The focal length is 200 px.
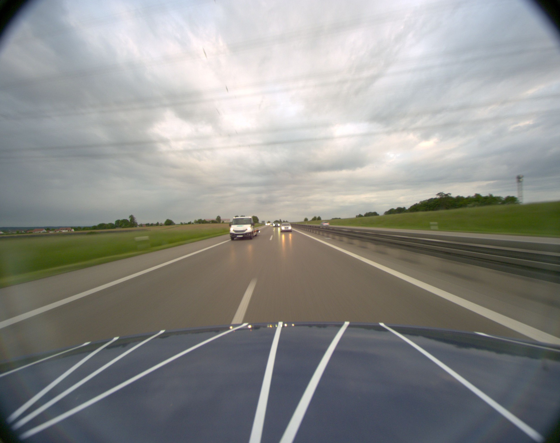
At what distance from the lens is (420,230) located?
2708cm

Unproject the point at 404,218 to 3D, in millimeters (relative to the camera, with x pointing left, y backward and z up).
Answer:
(-25579, -40706, 1020)

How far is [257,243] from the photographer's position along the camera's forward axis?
15.2 metres

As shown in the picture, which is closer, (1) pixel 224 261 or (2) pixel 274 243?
(1) pixel 224 261

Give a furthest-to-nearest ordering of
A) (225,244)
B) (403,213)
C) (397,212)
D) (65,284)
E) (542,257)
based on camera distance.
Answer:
(397,212) > (403,213) > (225,244) > (65,284) > (542,257)

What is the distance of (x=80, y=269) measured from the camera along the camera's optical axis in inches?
309

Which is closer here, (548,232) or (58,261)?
(58,261)

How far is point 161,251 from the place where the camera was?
13.0 meters

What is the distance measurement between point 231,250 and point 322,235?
1400cm

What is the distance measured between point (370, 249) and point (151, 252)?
1351 cm

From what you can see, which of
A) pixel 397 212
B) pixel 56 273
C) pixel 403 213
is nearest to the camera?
pixel 56 273

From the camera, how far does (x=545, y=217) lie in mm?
19261

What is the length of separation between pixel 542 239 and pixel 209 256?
22767mm

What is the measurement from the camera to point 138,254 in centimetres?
1114

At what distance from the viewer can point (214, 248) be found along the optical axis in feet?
44.5

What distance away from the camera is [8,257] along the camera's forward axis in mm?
7994

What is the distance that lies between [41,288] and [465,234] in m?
29.3

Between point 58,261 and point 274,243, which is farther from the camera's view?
point 274,243

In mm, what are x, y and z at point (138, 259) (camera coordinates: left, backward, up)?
(7294, -10046, -1845)

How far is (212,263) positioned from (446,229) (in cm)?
3011

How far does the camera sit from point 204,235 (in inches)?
1023

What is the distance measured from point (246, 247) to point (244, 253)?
266 centimetres

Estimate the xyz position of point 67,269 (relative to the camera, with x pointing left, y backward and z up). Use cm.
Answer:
(818, -754, -175)
